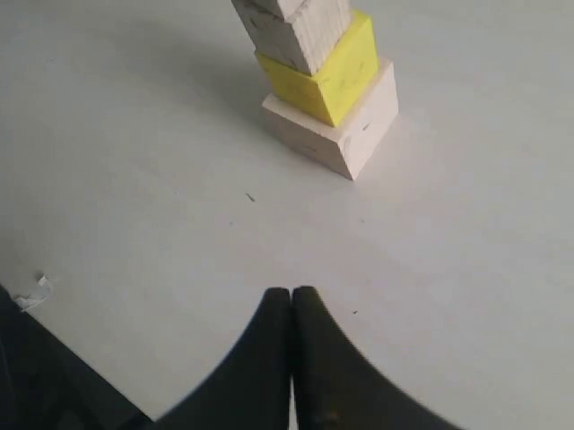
Checking the tower @ <325, 85> against the table @ <135, 179>, the farther from the camera turns out to be the table.
distance from the tower @ <325, 85> to the point at <570, 230> is roughly 22.5 centimetres
The estimated depth of the point at <570, 230> from the camera is 34.8 centimetres.
The distance from the camera to the point at <141, 339> is 43.4 centimetres.
The camera sees the point at <276, 327> at a depth of 9.4 centimetres.
The Euclidean distance from the point at <129, 178> to the table @ <135, 179> measures 0.9 centimetres.
The scene depth at the point at <47, 344> is 46.8 centimetres.
